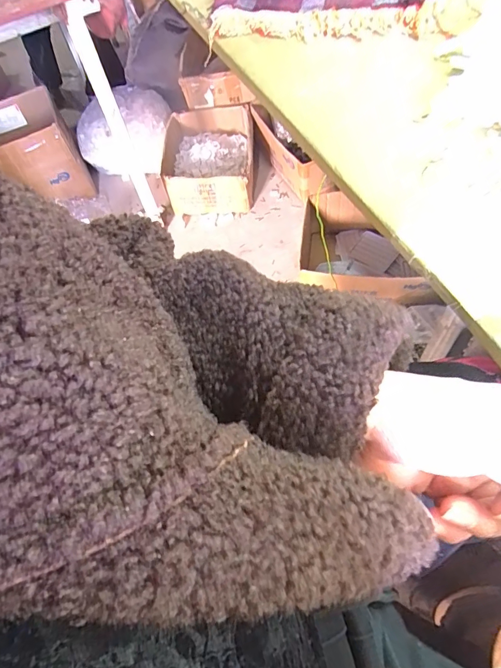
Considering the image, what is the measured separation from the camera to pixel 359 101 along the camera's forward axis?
46.1cm

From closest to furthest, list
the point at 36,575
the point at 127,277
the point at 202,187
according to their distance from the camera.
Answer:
the point at 36,575 < the point at 127,277 < the point at 202,187

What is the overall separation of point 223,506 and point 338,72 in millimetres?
514

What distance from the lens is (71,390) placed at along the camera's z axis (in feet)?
0.342

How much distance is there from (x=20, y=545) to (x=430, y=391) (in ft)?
0.621

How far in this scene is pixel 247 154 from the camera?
1.456 m

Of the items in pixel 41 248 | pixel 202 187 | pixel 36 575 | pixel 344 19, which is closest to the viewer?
pixel 36 575

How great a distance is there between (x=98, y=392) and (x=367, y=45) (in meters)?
0.543

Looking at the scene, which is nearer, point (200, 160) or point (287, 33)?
point (287, 33)

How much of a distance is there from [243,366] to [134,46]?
1616 millimetres

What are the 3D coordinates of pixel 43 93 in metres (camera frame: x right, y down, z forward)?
(-0.715, -0.828, 1.391)

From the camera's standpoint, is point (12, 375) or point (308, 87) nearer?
point (12, 375)

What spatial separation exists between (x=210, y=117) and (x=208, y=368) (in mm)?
1471

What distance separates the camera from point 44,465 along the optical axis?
0.094 m

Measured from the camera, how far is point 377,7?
19.15 inches

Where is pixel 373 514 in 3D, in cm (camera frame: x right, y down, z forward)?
(4.3, 6.3, 14.6)

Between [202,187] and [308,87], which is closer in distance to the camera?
[308,87]

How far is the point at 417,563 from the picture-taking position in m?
0.158

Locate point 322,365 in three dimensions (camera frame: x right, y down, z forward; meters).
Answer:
(0.034, 0.015, 0.195)

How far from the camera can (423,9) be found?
1.516 ft

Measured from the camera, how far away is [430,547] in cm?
16.2

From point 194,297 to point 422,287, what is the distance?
0.904 m

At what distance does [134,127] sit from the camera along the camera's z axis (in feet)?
4.673
